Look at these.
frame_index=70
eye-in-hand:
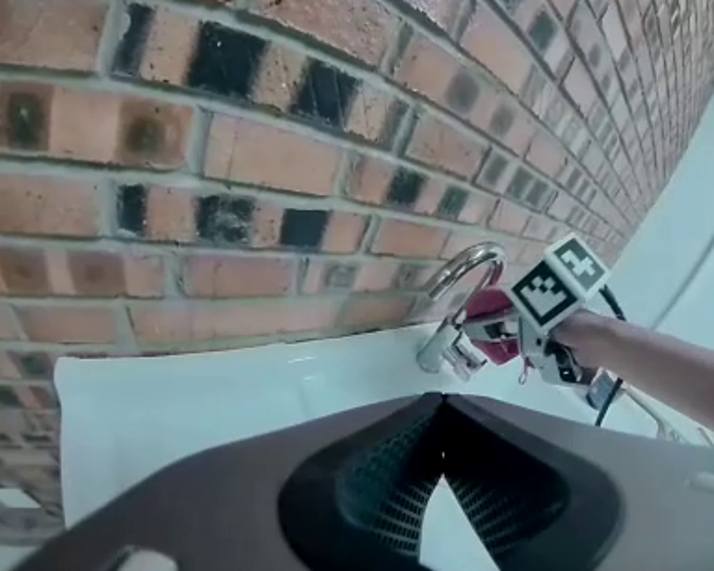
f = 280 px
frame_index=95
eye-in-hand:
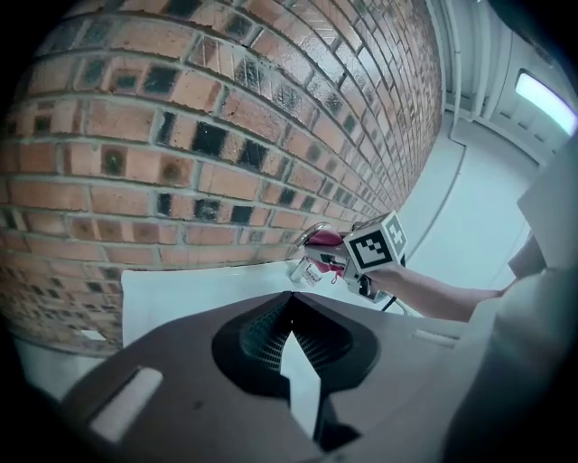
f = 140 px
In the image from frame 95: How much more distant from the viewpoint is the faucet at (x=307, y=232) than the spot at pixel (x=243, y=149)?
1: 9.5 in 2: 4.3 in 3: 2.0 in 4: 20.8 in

2

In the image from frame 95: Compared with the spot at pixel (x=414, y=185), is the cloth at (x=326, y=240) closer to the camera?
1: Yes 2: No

1

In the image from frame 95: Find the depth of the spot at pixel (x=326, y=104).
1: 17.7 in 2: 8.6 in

2

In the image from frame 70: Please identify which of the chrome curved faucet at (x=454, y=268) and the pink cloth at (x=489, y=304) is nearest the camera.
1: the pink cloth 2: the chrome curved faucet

2

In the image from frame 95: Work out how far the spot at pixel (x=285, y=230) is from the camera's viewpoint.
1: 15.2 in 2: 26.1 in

1

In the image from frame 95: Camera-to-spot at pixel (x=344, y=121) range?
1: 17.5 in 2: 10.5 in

2

